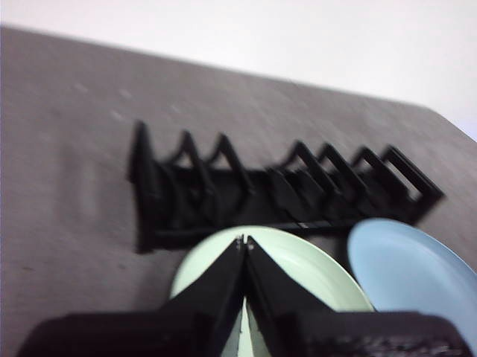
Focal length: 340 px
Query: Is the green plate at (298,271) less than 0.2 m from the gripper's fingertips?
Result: no
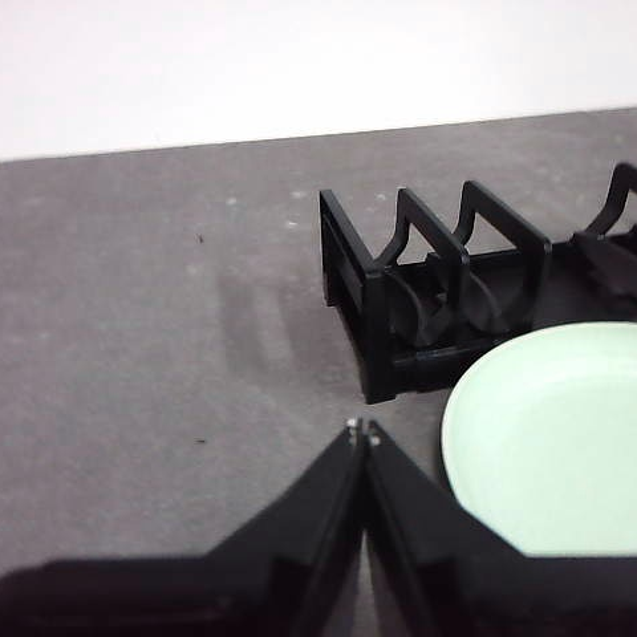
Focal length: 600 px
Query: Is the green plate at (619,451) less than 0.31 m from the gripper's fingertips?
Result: yes
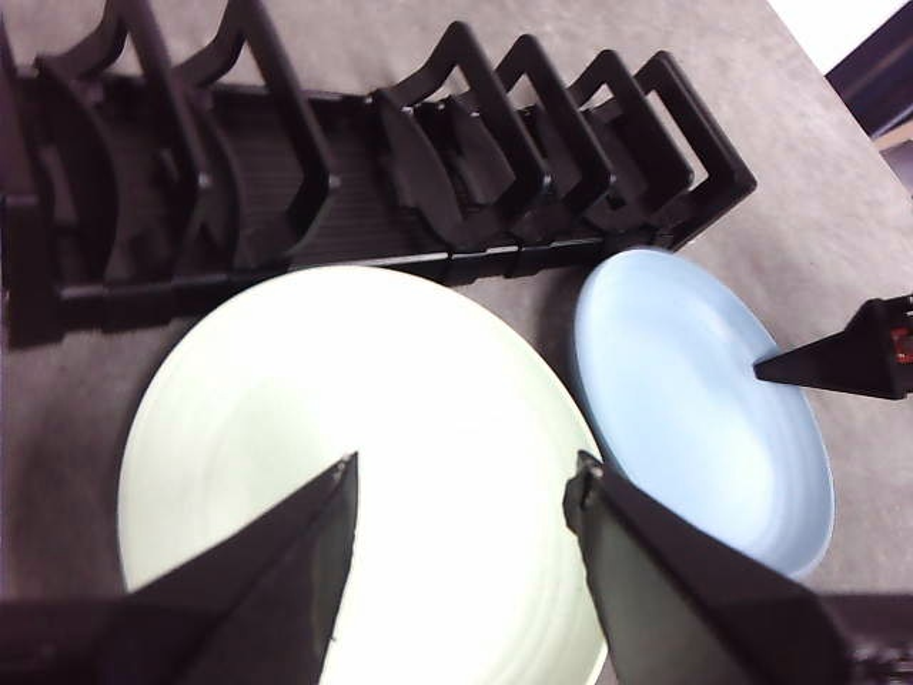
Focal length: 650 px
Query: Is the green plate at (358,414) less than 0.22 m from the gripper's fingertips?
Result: yes
